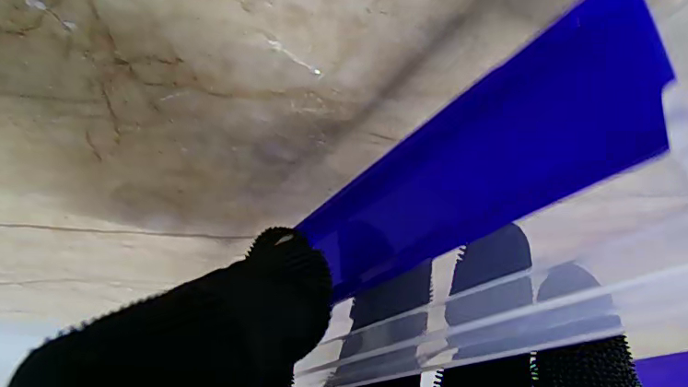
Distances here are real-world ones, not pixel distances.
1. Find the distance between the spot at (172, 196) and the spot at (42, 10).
roughly 77mm
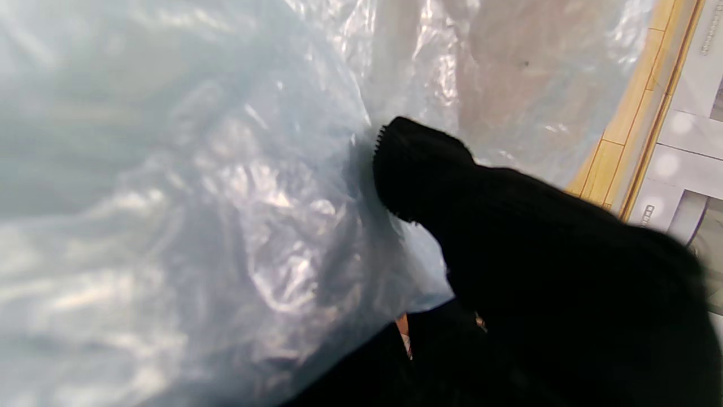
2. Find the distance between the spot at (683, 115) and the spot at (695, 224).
roughly 131mm
